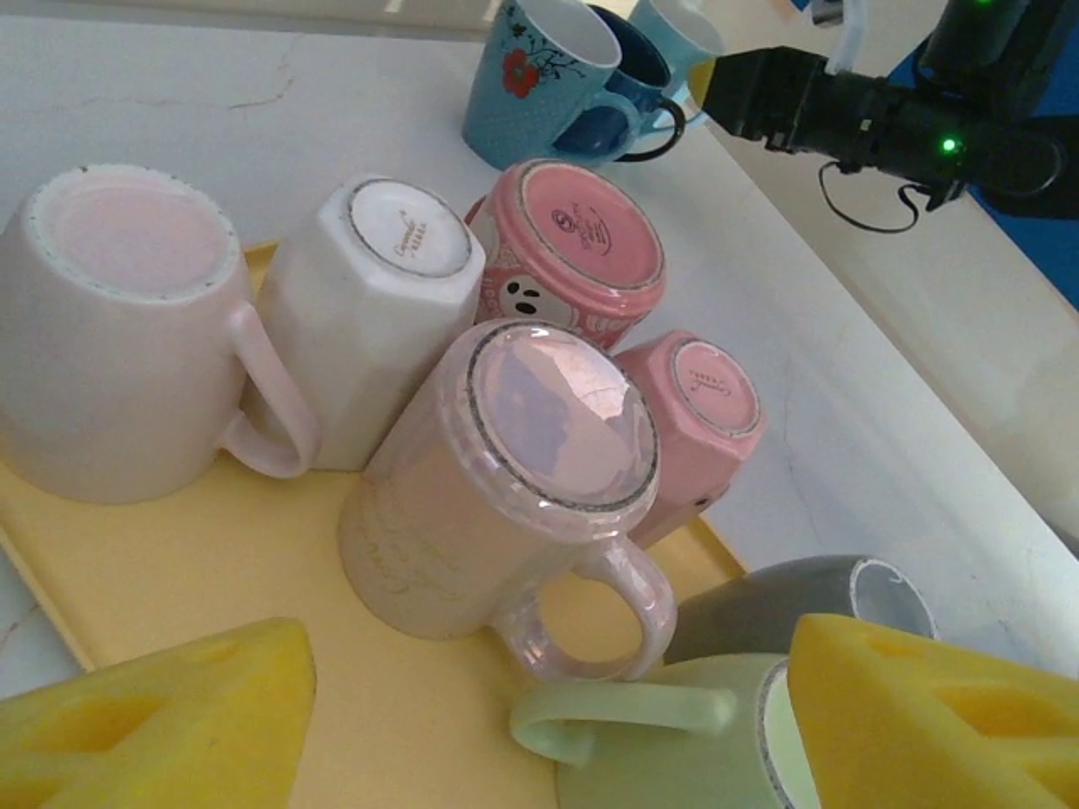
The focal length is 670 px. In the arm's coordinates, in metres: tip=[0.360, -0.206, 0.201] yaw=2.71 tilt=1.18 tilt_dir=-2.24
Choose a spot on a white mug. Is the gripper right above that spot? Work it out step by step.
White mug: at (380, 310)
Where the gripper would land: (286, 806)
Offset right in the picture: about -0.021 m (measured parallel to the ground, though from here the point appears right of the landing spot)
Offset up in the picture: about 0.129 m
Picture right, in the arm's axes = (cos(yaw), sin(yaw)) = (cos(2.71), sin(2.71)) = (-0.908, 0.418)
Picture up, in the arm's axes = (-sin(yaw), cos(yaw)) = (-0.418, -0.908)
Move = offset right * picture right + offset up * picture up = -0.021 * (-0.908, 0.418) + 0.129 * (-0.418, -0.908) = (-0.035, -0.126) m
New position = tip + move = (0.360, -0.206) + (-0.035, -0.126) = (0.325, -0.332) m
Length of the move = sqrt((-0.035)^2 + (-0.126)^2) = 0.131 m
Lined up (within 0.02 m)? 0.131 >= 0.02, so no
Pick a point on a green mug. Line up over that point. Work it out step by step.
Green mug: at (675, 742)
Where the gripper would land: (286, 806)
Offset right in the picture: about 0.108 m
Offset up in the picture: about 0.017 m
Picture right, in the arm's axes = (cos(yaw), sin(yaw)) = (cos(2.71), sin(2.71)) = (-0.908, 0.418)
Picture up, in the arm's axes = (-sin(yaw), cos(yaw)) = (-0.418, -0.908)
Move = offset right * picture right + offset up * picture up = 0.108 * (-0.908, 0.418) + 0.017 * (-0.418, -0.908) = (-0.105, 0.030) m
New position = tip + move = (0.360, -0.206) + (-0.105, 0.030) = (0.255, -0.176) m
Length of the move = sqrt((-0.105)^2 + 0.030^2) = 0.109 m
Lined up before the move (within 0.02 m)? 0.109 >= 0.02, so no
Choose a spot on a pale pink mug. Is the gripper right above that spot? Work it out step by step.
Pale pink mug: at (118, 337)
Where the gripper would land: (286, 806)
Offset right in the picture: about -0.087 m
Offset up in the picture: about 0.095 m
Picture right, in the arm's axes = (cos(yaw), sin(yaw)) = (cos(2.71), sin(2.71)) = (-0.908, 0.418)
Picture up, in the arm's axes = (-sin(yaw), cos(yaw)) = (-0.418, -0.908)
Move = offset right * picture right + offset up * picture up = -0.087 * (-0.908, 0.418) + 0.095 * (-0.418, -0.908) = (0.039, -0.123) m
New position = tip + move = (0.360, -0.206) + (0.039, -0.123) = (0.399, -0.329) m
Length of the move = sqrt(0.039^2 + (-0.123)^2) = 0.129 m
Lined up (within 0.02 m)? 0.129 >= 0.02, so no
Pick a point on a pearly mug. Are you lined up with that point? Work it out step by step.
Pearly mug: at (508, 489)
Where the gripper would land: (286, 806)
Offset right in the picture: about 0.023 m
Offset up in the picture: about 0.069 m
Picture right, in the arm's axes = (cos(yaw), sin(yaw)) = (cos(2.71), sin(2.71)) = (-0.908, 0.418)
Picture up, in the arm's axes = (-sin(yaw), cos(yaw)) = (-0.418, -0.908)
Move = offset right * picture right + offset up * picture up = 0.023 * (-0.908, 0.418) + 0.069 * (-0.418, -0.908) = (-0.050, -0.053) m
New position = tip + move = (0.360, -0.206) + (-0.050, -0.053) = (0.310, -0.259) m
Length of the move = sqrt((-0.050)^2 + (-0.053)^2) = 0.073 m
Lined up (within 0.02 m)? 0.073 >= 0.02, so no
